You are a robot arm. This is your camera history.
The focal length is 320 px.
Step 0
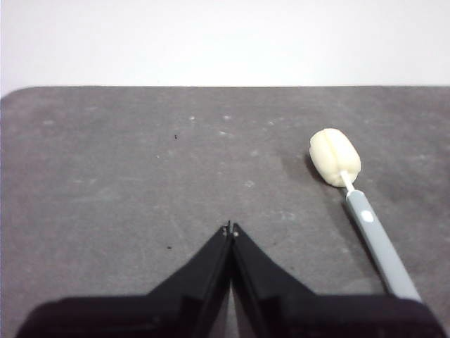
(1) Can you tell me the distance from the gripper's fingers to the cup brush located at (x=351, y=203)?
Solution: 24.3cm.
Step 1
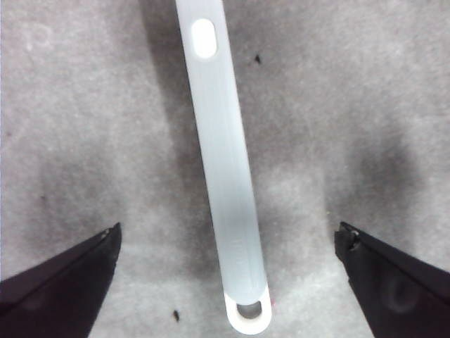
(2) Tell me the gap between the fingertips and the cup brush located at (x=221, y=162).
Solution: 3.0cm.
